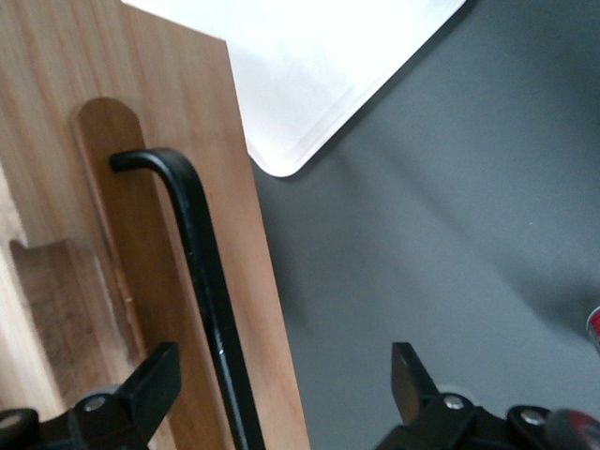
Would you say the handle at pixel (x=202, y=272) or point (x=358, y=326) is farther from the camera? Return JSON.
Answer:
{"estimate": "point (x=358, y=326)"}
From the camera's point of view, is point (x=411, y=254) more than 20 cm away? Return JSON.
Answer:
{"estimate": true}
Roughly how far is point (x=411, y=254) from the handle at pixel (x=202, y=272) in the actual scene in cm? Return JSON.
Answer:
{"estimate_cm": 28.3}
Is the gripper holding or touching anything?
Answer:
It doesn't appear to be holding anything.
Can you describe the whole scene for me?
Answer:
A light wooden panel with a black bar handle fills the left side, with a darker strip of wood behind the handle. To the right is a plain grey surface, with a white, round-cornered object at the top and a bit of something red at the right edge. Black gripper fingers reach in from the bottom corners.
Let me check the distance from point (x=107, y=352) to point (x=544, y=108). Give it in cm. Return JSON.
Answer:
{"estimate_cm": 34.3}
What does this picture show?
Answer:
It shows a robot gripper's view of a wooden piece with a black bar handle, next to a grey surface and a white object with a rounded corner.
